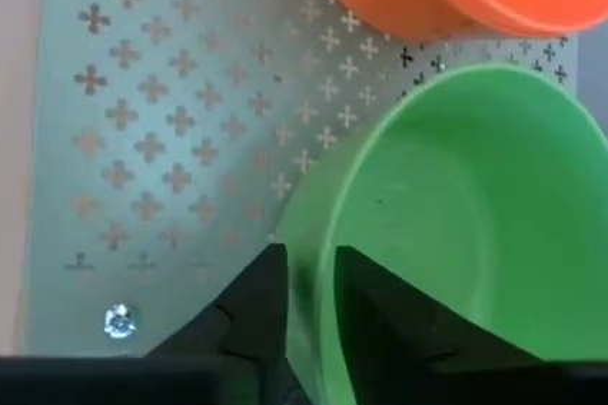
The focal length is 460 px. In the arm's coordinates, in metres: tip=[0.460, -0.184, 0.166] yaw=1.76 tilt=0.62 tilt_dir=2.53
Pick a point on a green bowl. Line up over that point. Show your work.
Green bowl: pixel (472, 192)
Going straight down, the gripper lands at: (256, 253)
Offset right in the picture ≈ 0.070 m
Offset up in the picture ≈ 0.018 m
Picture right, in the arm's axes = (cos(yaw), sin(yaw)) = (cos(1.76), sin(1.76)) = (-0.188, 0.982)
Picture up, in the arm's axes = (-sin(yaw), cos(yaw)) = (-0.982, -0.188)
Move = offset right · picture right + offset up · picture up = 0.070 · (-0.188, 0.982) + 0.018 · (-0.982, -0.188) = (-0.031, 0.065) m
Target = tip + move = (0.460, -0.184) + (-0.031, 0.065) = (0.429, -0.119) m
Distance to move = √((-0.031)² + 0.065²) = 0.072 m
Already lined up (within 0.02 m)? 0.072 ≥ 0.02, so no
